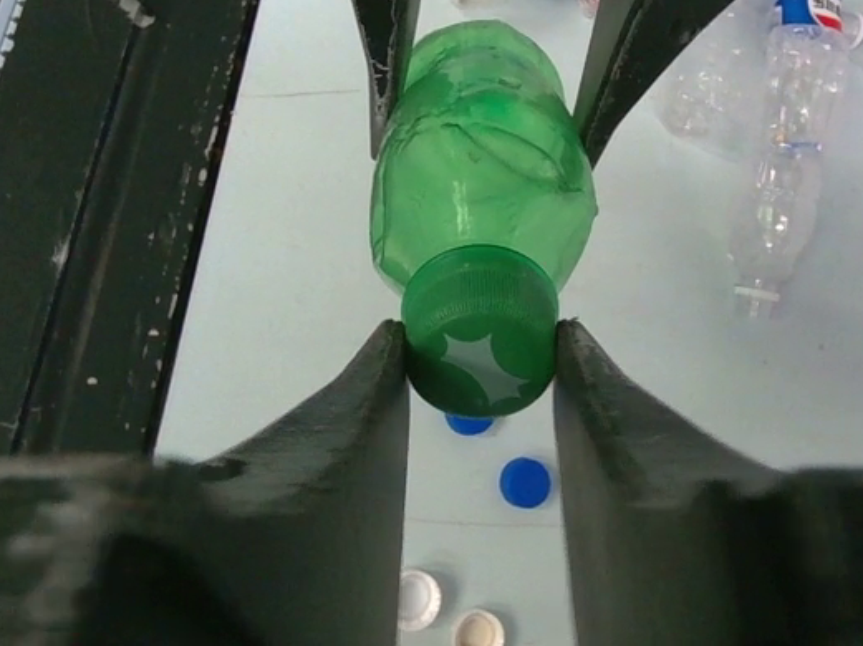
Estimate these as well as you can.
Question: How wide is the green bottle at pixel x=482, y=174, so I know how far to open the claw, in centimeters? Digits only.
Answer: 5.2

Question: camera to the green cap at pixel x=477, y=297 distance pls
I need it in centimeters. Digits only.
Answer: 12.9

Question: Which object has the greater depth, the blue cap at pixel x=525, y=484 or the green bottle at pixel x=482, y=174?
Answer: blue cap

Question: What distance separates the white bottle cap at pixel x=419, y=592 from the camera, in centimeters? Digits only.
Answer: 41.1

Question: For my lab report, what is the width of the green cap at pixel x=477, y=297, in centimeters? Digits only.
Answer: 2.7

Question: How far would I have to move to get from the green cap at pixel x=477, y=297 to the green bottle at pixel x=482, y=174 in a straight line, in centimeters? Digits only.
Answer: 3.8

